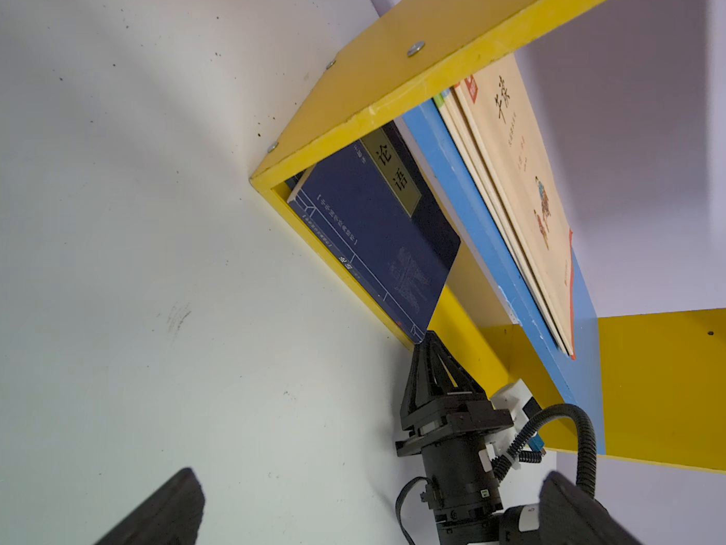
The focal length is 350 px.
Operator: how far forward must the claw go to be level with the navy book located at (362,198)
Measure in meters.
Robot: Roughly 0.251 m ahead of the tips.
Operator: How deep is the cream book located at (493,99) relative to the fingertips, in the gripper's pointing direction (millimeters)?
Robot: 206 mm along the approach axis.
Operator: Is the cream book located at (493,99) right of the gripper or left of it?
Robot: Confirmed: right.
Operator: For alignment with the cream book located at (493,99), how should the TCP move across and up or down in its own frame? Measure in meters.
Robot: Move the gripper 0.085 m right and 0.087 m up.
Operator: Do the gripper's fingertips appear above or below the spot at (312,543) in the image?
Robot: In the image, the gripper's fingertips are above the spot at (312,543).
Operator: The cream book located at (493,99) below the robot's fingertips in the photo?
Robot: No.
